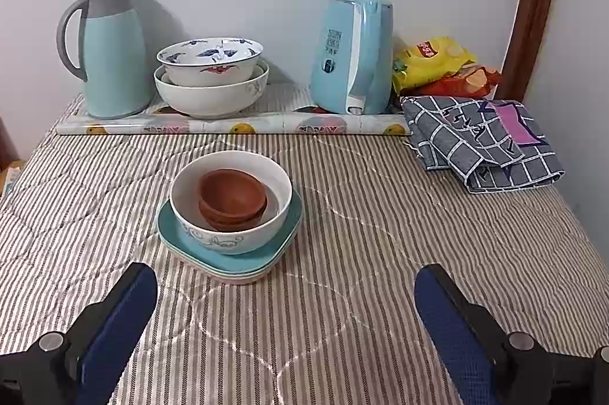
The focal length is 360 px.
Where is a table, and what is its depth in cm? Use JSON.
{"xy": [350, 377], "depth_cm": 28.0}
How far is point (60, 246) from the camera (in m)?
0.365
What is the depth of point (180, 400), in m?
0.252
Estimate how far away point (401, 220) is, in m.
0.432
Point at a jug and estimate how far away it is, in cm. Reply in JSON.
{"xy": [110, 49], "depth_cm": 51.3}
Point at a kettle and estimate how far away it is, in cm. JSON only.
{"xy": [353, 55], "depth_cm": 53.9}
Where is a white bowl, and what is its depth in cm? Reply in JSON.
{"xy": [191, 215], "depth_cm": 34.8}
